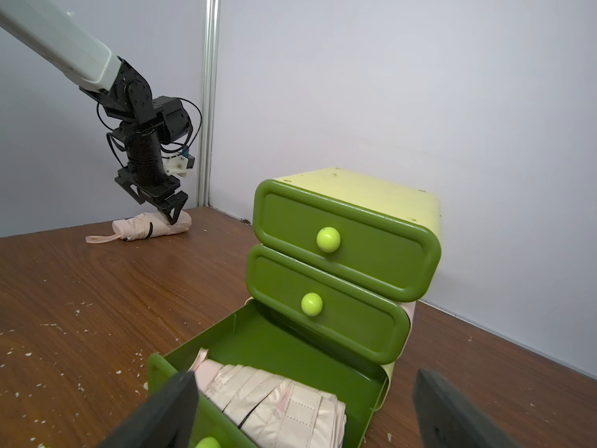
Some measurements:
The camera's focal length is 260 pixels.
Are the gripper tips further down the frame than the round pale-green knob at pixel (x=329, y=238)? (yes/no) yes
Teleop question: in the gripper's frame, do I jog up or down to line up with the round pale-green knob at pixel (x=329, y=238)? down
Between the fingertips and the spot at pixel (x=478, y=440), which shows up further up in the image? the fingertips
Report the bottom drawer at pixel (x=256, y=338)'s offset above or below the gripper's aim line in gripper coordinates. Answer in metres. down: 0.20 m
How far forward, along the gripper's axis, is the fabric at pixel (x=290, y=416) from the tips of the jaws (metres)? 0.09 m
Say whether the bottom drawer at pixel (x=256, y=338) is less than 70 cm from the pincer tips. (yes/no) yes
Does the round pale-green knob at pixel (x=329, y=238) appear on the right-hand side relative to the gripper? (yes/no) yes
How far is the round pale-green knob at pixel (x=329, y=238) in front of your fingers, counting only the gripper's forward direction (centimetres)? 17 cm
